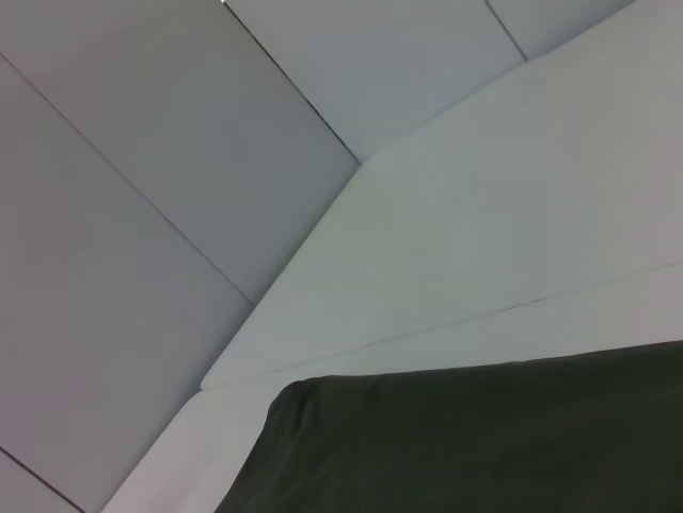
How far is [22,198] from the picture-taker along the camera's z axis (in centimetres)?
88.1

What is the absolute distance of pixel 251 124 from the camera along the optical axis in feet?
3.806

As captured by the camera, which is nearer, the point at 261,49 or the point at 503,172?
the point at 503,172

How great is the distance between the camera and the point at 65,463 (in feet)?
2.745

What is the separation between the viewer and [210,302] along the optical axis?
1.026 meters

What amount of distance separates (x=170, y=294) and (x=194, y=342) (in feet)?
0.270

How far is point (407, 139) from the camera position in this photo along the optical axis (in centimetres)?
118.7

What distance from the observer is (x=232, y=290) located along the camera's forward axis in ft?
3.465

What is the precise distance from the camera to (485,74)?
1046mm

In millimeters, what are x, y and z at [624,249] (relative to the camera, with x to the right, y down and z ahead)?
(198, -6, 465)

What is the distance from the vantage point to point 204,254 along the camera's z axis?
1.039m

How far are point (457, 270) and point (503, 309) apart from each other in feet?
0.385

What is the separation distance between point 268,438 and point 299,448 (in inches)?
2.71

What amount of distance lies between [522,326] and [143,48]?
2.727 feet

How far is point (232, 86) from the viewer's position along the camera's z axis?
45.30 inches

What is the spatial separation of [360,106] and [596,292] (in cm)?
82.6

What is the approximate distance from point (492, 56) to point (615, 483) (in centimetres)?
82.3

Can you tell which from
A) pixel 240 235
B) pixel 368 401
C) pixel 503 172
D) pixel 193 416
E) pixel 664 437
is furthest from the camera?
pixel 240 235

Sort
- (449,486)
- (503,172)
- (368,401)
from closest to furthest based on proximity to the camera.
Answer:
(449,486) → (368,401) → (503,172)

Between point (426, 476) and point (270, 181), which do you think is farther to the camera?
point (270, 181)

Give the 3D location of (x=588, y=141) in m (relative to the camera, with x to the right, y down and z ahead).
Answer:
(0.238, -0.115, 0.644)

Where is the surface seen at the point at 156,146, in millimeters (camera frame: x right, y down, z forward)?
(-302, -176, 1028)

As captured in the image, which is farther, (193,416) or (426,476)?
(193,416)
